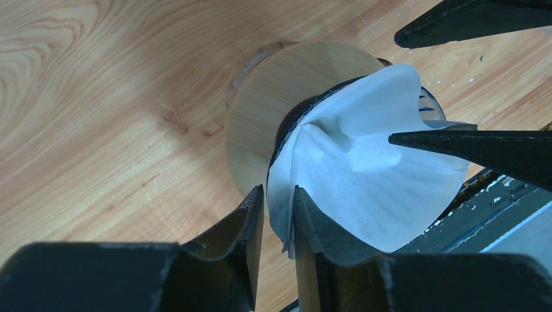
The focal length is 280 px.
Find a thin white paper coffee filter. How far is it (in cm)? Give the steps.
Pixel: (382, 185)
Opposite edges: (318, 105), (399, 247)
Size in the image = √((399 − 318)² + (247 − 105)²) = 163 px
Real size ≈ 8.2 cm
Depth = focal length × real size ÷ size in the image = 280 × 8.2 ÷ 163 = 14.1 cm
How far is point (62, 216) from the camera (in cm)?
25.3
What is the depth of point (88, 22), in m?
0.207
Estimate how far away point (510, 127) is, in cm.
37.4
